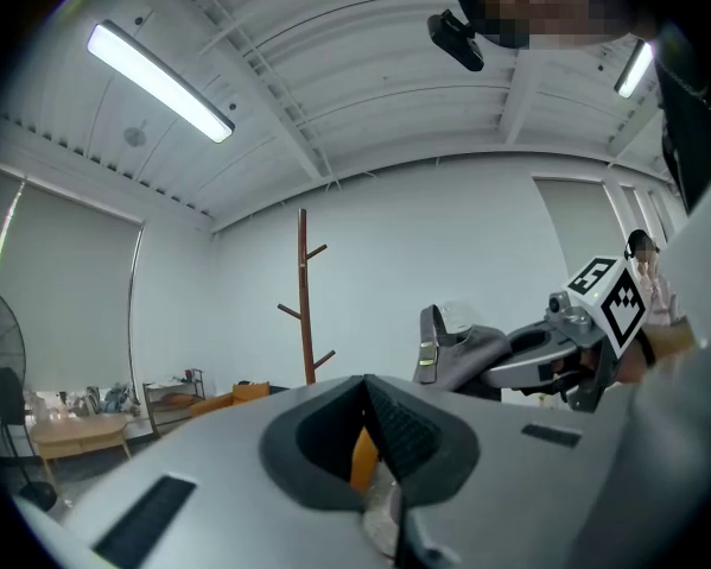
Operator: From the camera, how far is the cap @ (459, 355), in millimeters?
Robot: 162 mm.
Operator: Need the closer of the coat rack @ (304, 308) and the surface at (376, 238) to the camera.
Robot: The coat rack @ (304, 308).
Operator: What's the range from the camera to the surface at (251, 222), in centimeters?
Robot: 223.5 cm.
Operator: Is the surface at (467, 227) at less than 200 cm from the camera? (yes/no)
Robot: Yes.
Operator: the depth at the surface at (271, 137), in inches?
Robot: 51.0 in.
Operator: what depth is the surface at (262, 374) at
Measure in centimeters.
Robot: 172.3 cm.
